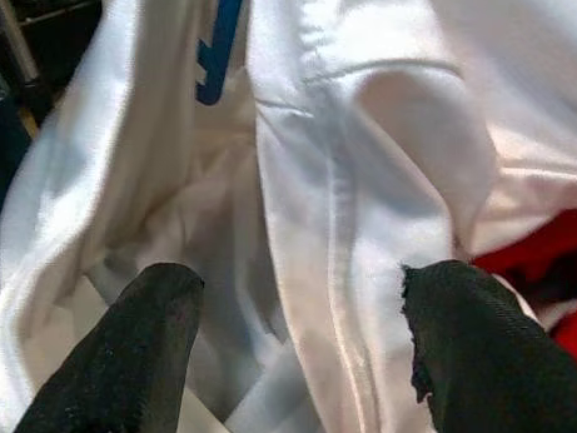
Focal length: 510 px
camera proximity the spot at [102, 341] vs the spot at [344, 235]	The spot at [102, 341].
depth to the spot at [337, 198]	0.14 m.
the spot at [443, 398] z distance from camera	0.08 m.
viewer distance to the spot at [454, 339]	0.08 m.
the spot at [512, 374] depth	0.07 m.
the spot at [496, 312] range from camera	0.08 m.
